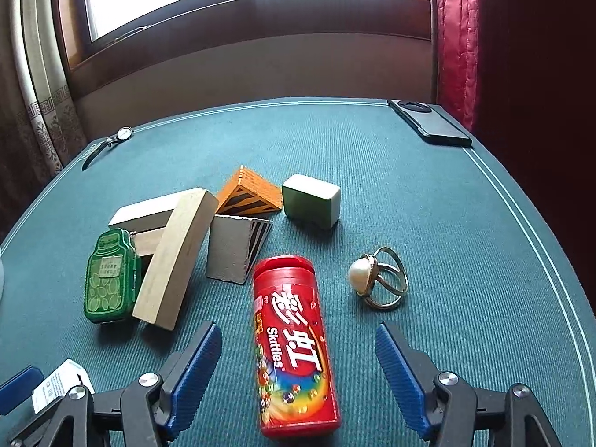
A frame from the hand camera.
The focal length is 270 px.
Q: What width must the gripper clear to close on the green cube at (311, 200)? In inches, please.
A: I'd put it at 1.7 inches.
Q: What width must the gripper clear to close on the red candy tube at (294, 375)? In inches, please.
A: I'd put it at 1.3 inches.
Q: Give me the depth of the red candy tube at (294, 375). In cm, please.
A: The red candy tube at (294, 375) sits about 10.3 centimetres away.
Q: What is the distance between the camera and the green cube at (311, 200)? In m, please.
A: 0.186 metres from the camera.
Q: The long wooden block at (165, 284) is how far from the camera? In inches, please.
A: 5.5 inches.
